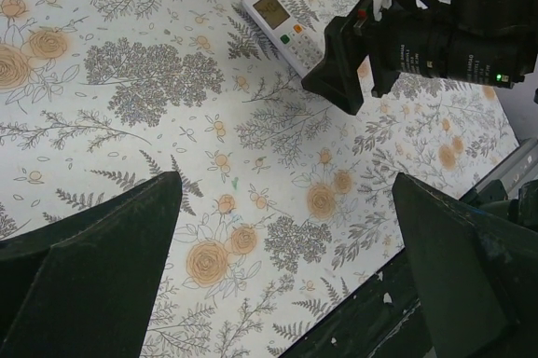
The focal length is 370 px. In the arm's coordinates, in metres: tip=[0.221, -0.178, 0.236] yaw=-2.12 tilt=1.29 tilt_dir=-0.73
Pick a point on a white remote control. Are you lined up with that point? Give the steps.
White remote control: pixel (289, 35)
Spot straight below the gripper: (154, 229)
Gap right in the picture: about 0.117 m
Gap up in the picture: about 0.229 m
Picture right, in the arm's axes = (cos(yaw), sin(yaw)) = (cos(-2.12), sin(-2.12)) = (-0.522, -0.853)
Picture up, in the arm's axes = (-sin(yaw), cos(yaw)) = (0.853, -0.522)
Move = gap right * picture right + gap up * picture up = 0.117 * (-0.522, -0.853) + 0.229 * (0.853, -0.522) = (0.134, -0.219) m
Target = tip + move = (0.221, -0.178) + (0.134, -0.219) = (0.355, -0.397) m
Distance to move = sqrt(0.134^2 + (-0.219)^2) = 0.257 m
Lined up (within 0.02 m)? 0.257 >= 0.02, so no
